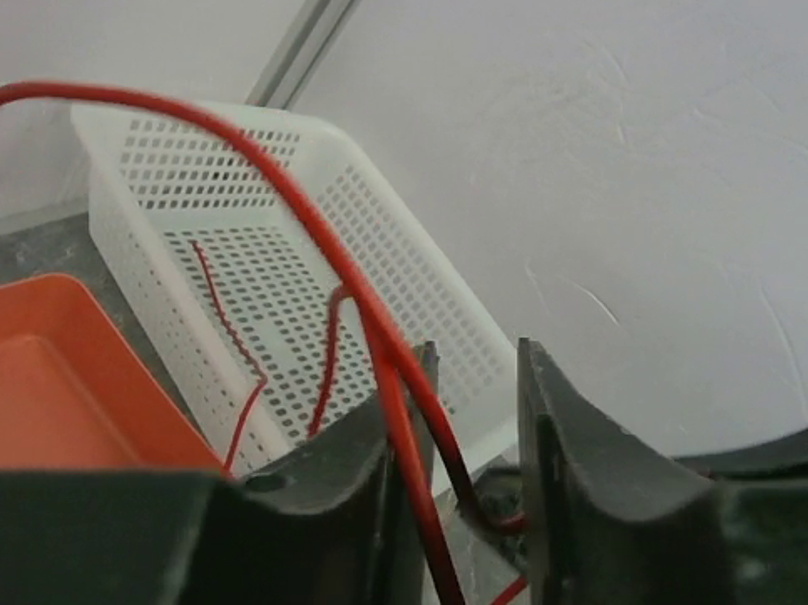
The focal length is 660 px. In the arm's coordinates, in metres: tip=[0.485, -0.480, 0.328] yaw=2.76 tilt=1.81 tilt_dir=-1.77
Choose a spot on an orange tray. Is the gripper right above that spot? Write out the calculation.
Orange tray: at (44, 390)
Going straight down, the gripper lands: below the image
Offset right in the image ≈ -0.109 m
Offset up in the image ≈ 0.176 m
Image right, in the arm's axes = (cos(yaw), sin(yaw)) = (cos(2.76), sin(2.76)) = (-0.928, 0.372)
Image up, in the arm's axes = (-sin(yaw), cos(yaw)) = (-0.372, -0.928)
Move = offset right × image right + offset up × image up = -0.109 × (-0.928, 0.372) + 0.176 × (-0.372, -0.928) = (0.036, -0.204) m
New position = tip + move = (0.485, -0.480) + (0.036, -0.204) = (0.521, -0.684) m
Distance to move = √(0.036² + (-0.204)²) = 0.207 m
Lined up (within 0.02 m)? 0.207 ≥ 0.02, so no
